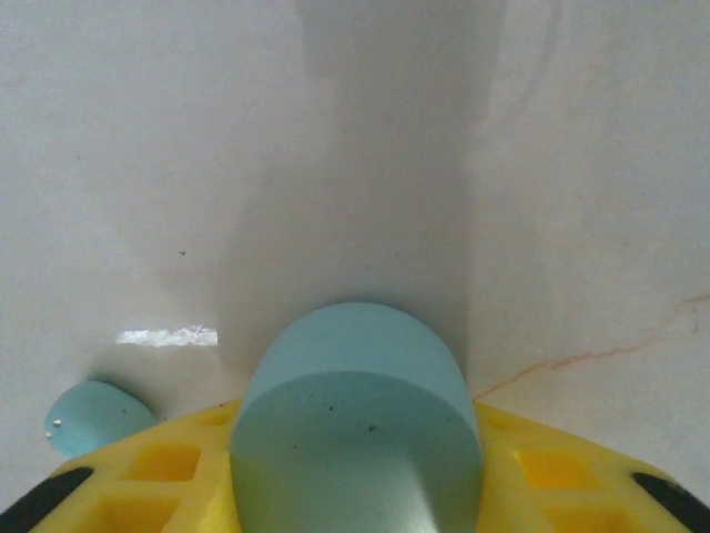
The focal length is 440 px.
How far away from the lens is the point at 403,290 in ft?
0.261

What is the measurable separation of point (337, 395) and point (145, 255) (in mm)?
45

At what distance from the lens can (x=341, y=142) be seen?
0.227 ft

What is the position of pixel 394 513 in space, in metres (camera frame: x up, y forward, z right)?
(-0.038, 0.066, 0.006)

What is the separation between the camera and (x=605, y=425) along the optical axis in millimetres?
90

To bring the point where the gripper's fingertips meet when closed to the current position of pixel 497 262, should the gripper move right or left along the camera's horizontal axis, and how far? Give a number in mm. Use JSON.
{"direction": "right", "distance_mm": 24}

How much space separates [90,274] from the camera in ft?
0.273

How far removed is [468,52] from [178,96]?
45mm

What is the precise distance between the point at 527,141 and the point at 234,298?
5.8 cm

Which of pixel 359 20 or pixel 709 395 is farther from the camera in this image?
pixel 709 395

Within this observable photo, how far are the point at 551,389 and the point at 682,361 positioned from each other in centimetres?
2.4

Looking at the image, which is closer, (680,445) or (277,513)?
(277,513)

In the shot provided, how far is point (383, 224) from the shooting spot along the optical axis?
7.5cm

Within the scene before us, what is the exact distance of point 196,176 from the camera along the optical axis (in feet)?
0.240

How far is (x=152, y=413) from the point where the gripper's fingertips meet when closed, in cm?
4.6

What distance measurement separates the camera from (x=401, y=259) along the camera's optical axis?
7.7cm

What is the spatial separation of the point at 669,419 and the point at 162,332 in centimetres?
10.4

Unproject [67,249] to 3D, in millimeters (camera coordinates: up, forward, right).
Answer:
(3, 81, -54)

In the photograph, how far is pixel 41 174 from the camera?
2.96 inches

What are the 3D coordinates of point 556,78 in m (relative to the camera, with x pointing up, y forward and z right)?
(0.027, 0.063, 0.030)

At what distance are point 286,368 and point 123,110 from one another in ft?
0.159

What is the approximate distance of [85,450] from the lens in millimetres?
85

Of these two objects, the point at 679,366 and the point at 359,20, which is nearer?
the point at 359,20

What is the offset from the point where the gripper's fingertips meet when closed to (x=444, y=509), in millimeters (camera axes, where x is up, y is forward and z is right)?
(-3, -28, 13)
